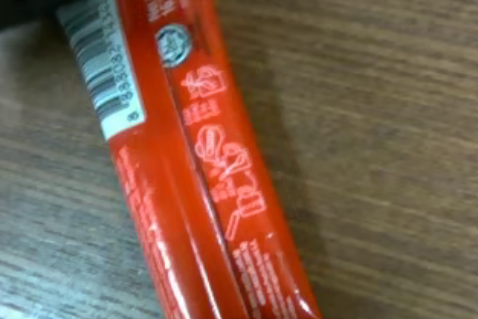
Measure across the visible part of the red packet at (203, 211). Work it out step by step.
Actual span: about 2.6 cm
Edges: (139, 233), (273, 189)
Span in the image = sqrt((273 - 139)^2 + (233 - 189)^2) = 141 px
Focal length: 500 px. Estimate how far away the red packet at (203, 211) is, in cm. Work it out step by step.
Depth = focal length * actual span / span in the image = 500 * 2.6 / 141 = 9.2 cm
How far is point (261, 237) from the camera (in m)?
0.088
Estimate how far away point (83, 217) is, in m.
0.109
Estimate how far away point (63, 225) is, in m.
0.110
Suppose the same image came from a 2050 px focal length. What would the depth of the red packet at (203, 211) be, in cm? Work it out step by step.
Depth = focal length * actual span / span in the image = 2050 * 2.6 / 141 = 37.8 cm
